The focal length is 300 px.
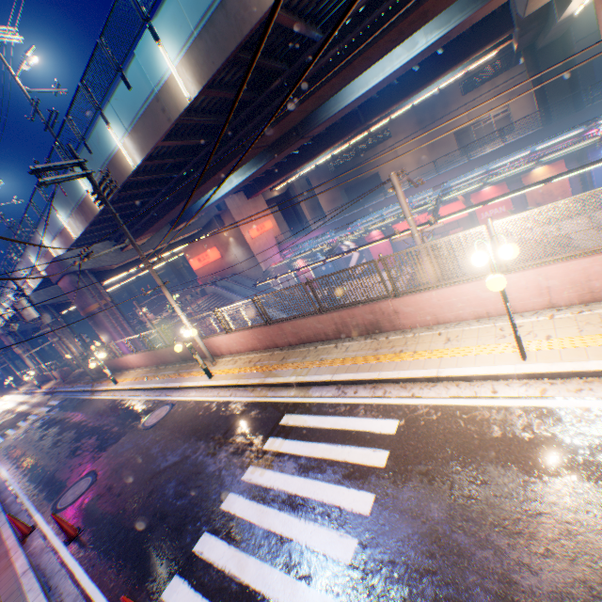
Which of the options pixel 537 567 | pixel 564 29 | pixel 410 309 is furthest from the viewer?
pixel 564 29

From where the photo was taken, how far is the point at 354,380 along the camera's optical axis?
7.62 meters

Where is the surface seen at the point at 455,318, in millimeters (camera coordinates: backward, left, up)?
(-7562, -3888, -437)

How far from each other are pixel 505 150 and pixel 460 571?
93.2ft

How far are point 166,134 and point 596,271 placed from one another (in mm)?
14368

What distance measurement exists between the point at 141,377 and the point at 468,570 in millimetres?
18202

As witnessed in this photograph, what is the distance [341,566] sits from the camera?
4.20 metres

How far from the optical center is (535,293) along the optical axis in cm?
642

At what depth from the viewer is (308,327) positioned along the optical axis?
33.9 feet

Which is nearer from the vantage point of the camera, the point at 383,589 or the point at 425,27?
the point at 383,589

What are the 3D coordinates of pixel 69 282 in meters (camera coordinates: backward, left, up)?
(-23.09, 17.79, 1.41)

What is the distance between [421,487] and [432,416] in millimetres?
1435

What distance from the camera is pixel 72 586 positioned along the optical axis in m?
6.20

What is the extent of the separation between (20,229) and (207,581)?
30152 millimetres

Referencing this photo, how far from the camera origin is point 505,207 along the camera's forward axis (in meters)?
25.0

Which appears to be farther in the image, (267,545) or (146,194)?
(146,194)

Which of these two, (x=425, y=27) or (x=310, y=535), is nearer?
(x=310, y=535)

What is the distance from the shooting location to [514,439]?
4617mm

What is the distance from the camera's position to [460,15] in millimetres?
12711

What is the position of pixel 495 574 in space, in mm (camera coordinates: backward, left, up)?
(-3402, -2196, -3089)

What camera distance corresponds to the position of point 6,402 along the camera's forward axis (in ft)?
137

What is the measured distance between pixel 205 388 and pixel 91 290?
1705cm

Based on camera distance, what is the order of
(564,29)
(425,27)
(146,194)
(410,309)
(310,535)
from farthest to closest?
(564,29) → (146,194) → (425,27) → (410,309) → (310,535)
